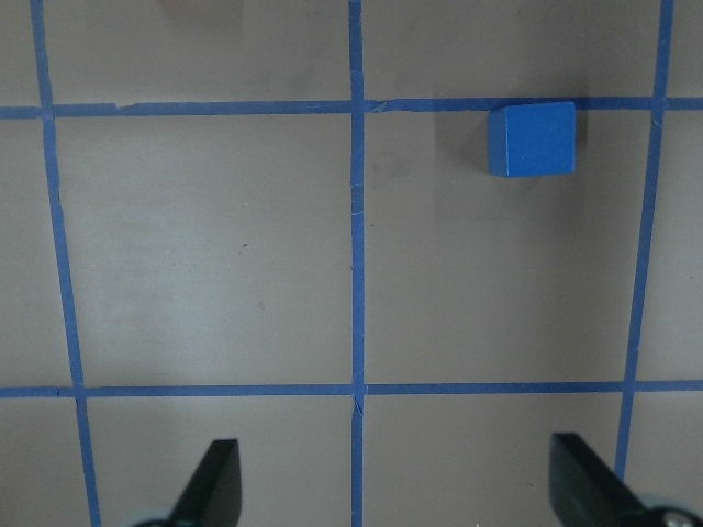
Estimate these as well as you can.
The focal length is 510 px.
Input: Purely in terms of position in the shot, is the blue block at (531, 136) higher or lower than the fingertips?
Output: Higher.
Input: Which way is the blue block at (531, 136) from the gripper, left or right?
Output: Right.
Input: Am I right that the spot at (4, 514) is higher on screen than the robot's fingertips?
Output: No.
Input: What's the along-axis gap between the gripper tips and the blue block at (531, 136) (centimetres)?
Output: Around 21.0 cm.
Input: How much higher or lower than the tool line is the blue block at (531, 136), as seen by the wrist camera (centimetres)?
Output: Up by 12.9 cm.
